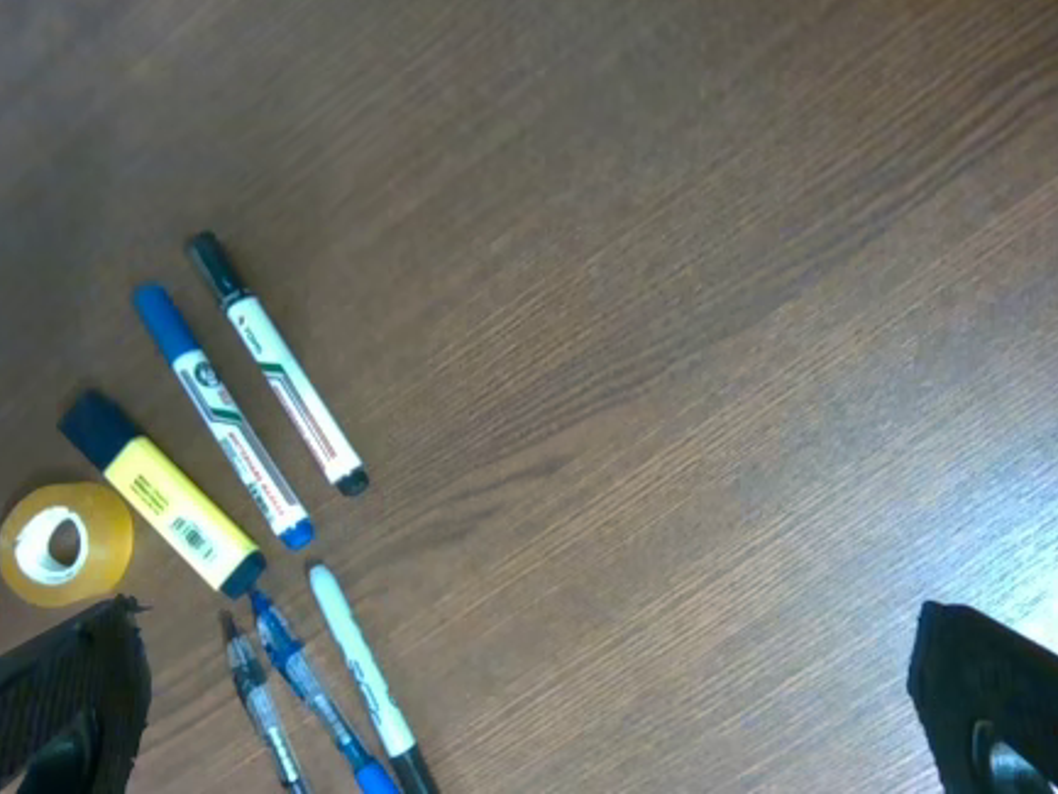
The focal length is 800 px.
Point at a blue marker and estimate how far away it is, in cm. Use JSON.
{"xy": [260, 475], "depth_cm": 34.7}
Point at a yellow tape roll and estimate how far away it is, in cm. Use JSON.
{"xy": [81, 504], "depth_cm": 35.5}
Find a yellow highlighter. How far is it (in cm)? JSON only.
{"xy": [211, 541], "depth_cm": 34.7}
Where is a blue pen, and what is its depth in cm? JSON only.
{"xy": [282, 648], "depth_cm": 34.8}
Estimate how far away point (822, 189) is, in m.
0.34
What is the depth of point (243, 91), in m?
0.38
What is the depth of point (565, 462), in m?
0.34
